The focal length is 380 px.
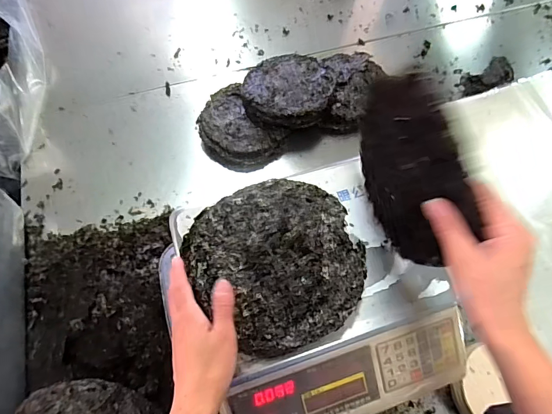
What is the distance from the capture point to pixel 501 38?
1.064 meters

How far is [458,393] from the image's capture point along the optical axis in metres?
0.605

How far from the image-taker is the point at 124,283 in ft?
2.185

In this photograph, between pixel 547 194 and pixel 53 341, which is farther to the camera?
pixel 547 194

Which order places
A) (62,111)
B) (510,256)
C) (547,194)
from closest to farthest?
1. (510,256)
2. (547,194)
3. (62,111)

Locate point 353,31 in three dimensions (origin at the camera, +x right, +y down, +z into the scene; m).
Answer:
(0.217, -0.492, 1.064)

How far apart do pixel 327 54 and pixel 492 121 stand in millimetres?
443

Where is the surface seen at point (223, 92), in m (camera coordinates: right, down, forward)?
(-0.128, -0.277, 0.919)

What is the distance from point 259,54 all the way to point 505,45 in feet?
2.248

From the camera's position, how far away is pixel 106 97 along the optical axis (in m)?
0.964

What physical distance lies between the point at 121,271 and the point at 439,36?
1.007 m

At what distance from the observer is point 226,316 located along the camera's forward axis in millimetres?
383

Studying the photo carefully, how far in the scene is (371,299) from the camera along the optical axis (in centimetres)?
46.4

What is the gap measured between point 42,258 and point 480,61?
115.0cm

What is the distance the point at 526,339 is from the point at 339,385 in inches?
9.69

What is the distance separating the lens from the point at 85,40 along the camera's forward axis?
1061 millimetres

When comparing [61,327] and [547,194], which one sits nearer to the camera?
[61,327]

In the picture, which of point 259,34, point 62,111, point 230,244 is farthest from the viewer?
point 259,34

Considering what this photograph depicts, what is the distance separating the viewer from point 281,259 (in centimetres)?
44.6

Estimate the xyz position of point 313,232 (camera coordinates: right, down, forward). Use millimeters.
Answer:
(45, 30, 454)

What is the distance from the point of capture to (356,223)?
1.662ft

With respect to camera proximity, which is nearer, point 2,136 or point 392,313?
point 392,313

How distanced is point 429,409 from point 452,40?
3.033ft
